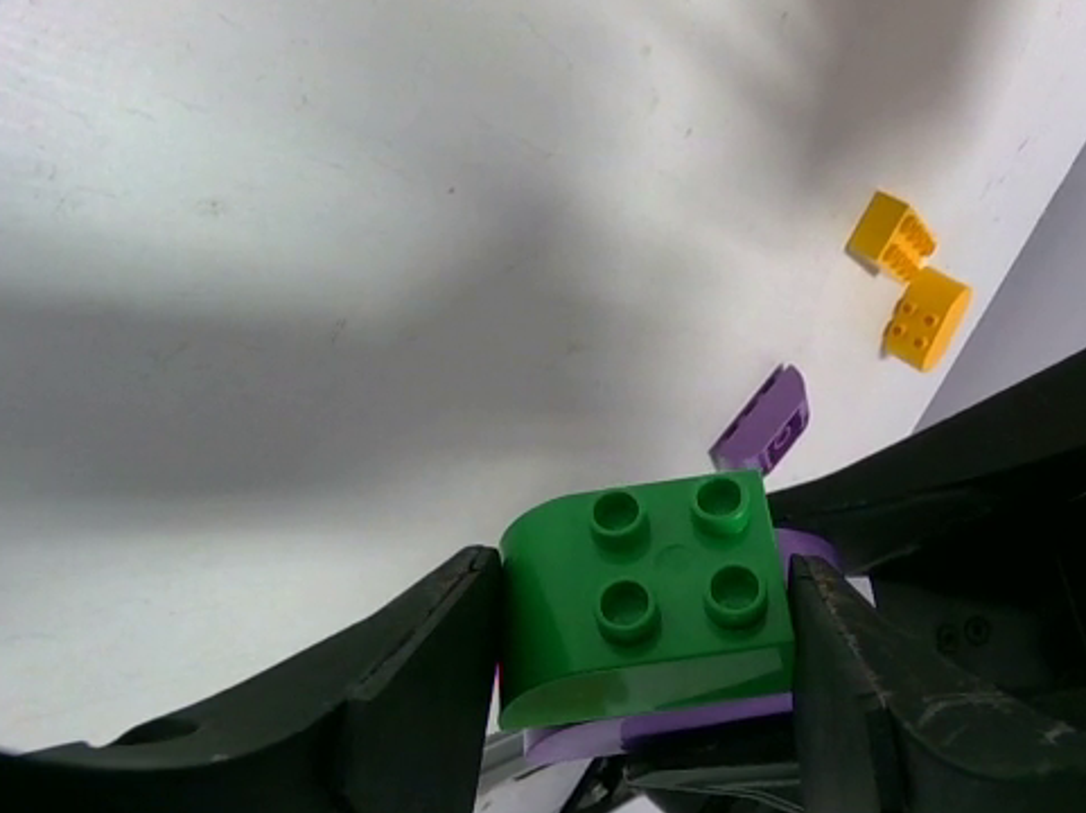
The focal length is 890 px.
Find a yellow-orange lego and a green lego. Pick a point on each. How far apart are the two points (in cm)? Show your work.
Yellow-orange lego: pixel (922, 328), depth: about 56.7 cm
Green lego: pixel (644, 588), depth: about 13.0 cm
Offset across the image: about 19.5 cm
Depth offset = 56.7 - 13.0 = 43.7 cm
Distance = sqrt(offset across the image^2 + depth offset^2) = sqrt(19.5^2 + 43.7^2) = 47.9 cm
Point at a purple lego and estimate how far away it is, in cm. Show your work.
Location: (771, 418)
Edges: (743, 407), (791, 445)
Size in pixels = sqrt((791 - 743)^2 + (445 - 407)^2) = 61 px
Real size: about 3.4 cm
Distance = focal length * real size / size in pixels = 890 * 3.4 / 61 = 49.6 cm
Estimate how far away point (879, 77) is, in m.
0.382
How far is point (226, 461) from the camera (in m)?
0.223
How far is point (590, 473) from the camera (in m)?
0.374
